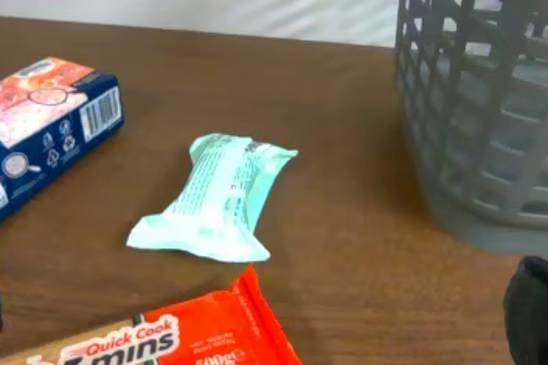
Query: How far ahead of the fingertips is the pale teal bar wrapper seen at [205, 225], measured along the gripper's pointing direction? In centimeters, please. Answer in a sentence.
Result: For the fingertips to be even with the pale teal bar wrapper seen at [205, 225], the arm must advance 16.9 centimeters.
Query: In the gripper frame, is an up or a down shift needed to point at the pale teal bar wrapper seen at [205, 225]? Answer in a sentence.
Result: In the tool frame, the vertical direction toward the pale teal bar wrapper seen at [205, 225] is down.
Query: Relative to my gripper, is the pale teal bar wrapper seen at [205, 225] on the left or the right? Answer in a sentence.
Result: The pale teal bar wrapper seen at [205, 225] lies to the gripper's left.
